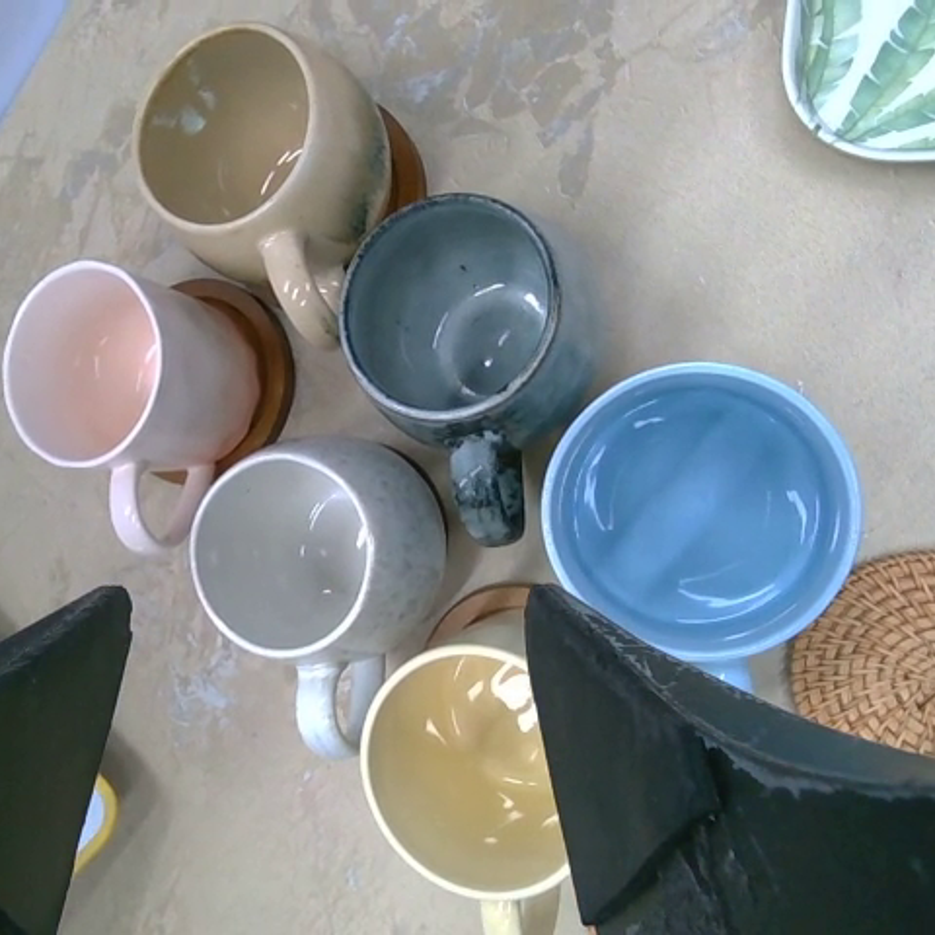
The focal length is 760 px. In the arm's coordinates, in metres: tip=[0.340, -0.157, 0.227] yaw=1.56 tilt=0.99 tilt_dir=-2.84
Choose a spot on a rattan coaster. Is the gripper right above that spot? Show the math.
Rattan coaster: pixel (889, 663)
Going straight down, the gripper lands at: (539, 569)
Offset right in the image ≈ 0.129 m
Offset up in the image ≈ -0.033 m
Image right, in the arm's axes = (cos(yaw), sin(yaw)) = (cos(1.56), sin(1.56)) = (0.011, 1.000)
Image up, in the arm's axes = (-sin(yaw), cos(yaw)) = (-1.000, 0.011)
Move = offset right × image right + offset up × image up = 0.129 × (0.011, 1.000) + (-0.033) × (-1.000, 0.011) = (0.034, 0.129) m
Target = tip + move = (0.340, -0.157) + (0.034, 0.129) = (0.374, -0.028) m
Distance to move = √(0.034² + 0.129²) = 0.133 m
Lined up (within 0.02 m)? 0.133 ≥ 0.02, so no
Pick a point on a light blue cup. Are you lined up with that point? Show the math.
Light blue cup: pixel (702, 501)
Going straight down, the gripper lands at: (539, 569)
Offset right in the image ≈ 0.067 m
Offset up in the image ≈ 0.029 m
Image right, in the arm's axes = (cos(yaw), sin(yaw)) = (cos(1.56), sin(1.56)) = (0.011, 1.000)
Image up, in the arm's axes = (-sin(yaw), cos(yaw)) = (-1.000, 0.011)
Move = offset right × image right + offset up × image up = 0.067 × (0.011, 1.000) + 0.029 × (-1.000, 0.011) = (-0.028, 0.067) m
Target = tip + move = (0.340, -0.157) + (-0.028, 0.067) = (0.312, -0.090) m
Distance to move = √((-0.028)² + 0.067²) = 0.073 m
Lined up (within 0.02 m)? 0.073 ≥ 0.02, so no
